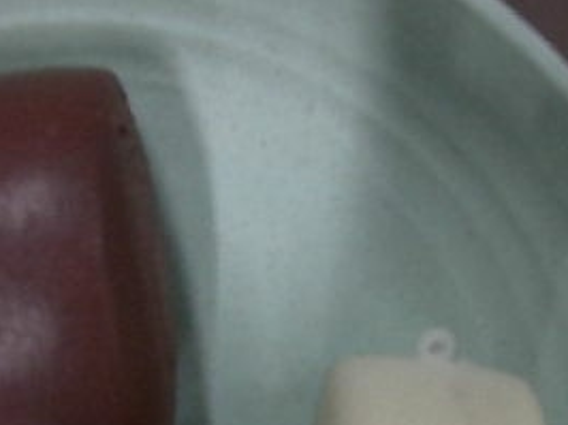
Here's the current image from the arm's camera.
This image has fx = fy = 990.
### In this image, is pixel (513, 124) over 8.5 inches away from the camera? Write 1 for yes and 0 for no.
0

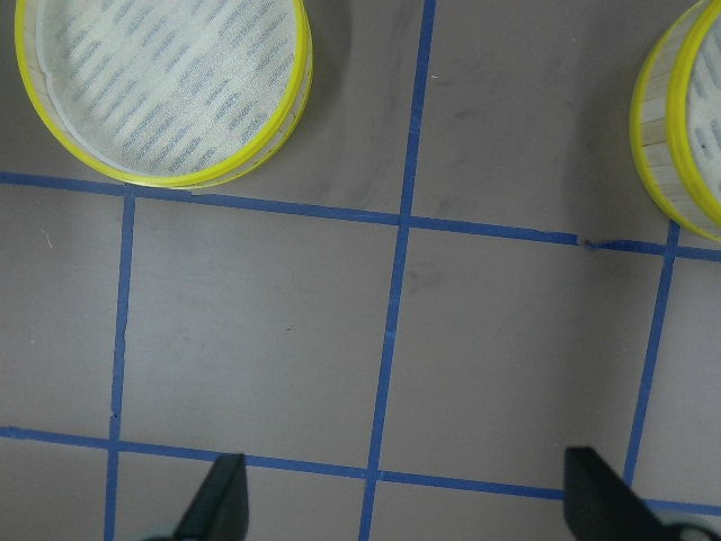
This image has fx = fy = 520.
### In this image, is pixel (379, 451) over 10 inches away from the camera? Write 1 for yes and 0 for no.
1

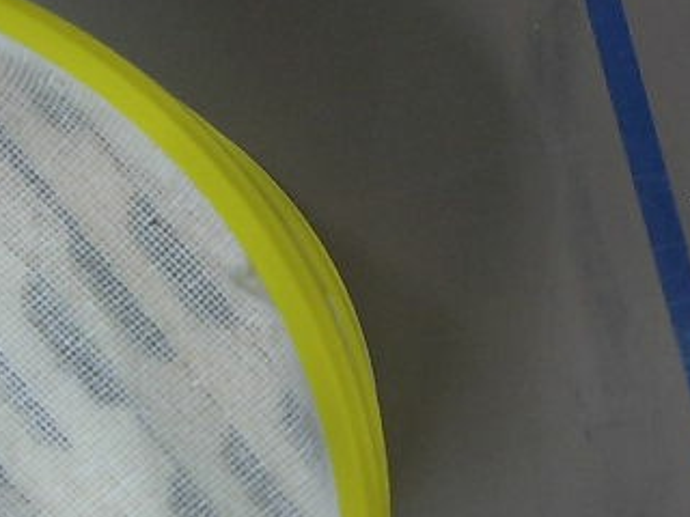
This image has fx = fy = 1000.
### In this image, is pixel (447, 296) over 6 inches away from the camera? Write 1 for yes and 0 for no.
1

